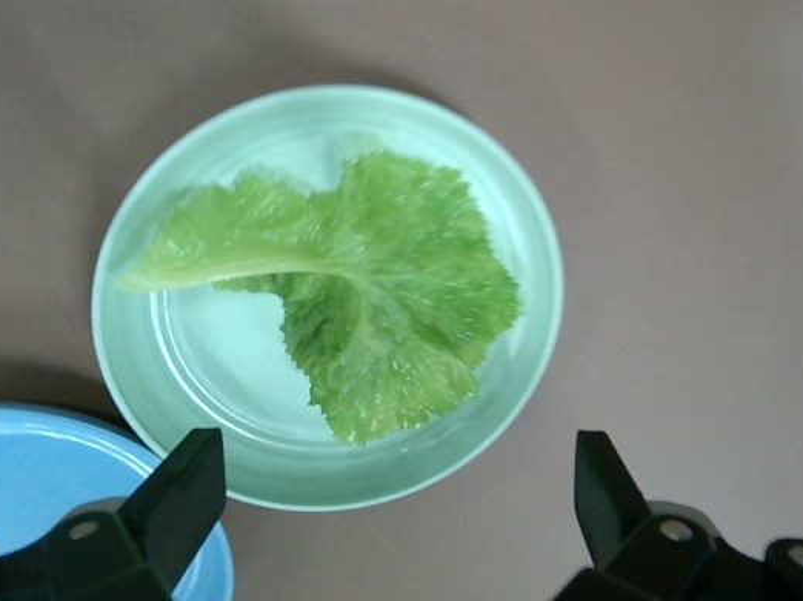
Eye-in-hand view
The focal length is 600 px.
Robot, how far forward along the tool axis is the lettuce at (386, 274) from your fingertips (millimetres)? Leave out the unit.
104
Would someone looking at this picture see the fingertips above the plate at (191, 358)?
no
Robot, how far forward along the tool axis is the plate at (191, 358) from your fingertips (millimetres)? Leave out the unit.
100
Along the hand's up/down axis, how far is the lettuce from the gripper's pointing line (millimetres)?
up 37
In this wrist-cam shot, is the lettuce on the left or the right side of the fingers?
left
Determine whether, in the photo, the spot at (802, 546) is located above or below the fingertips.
below
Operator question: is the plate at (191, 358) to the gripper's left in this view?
yes
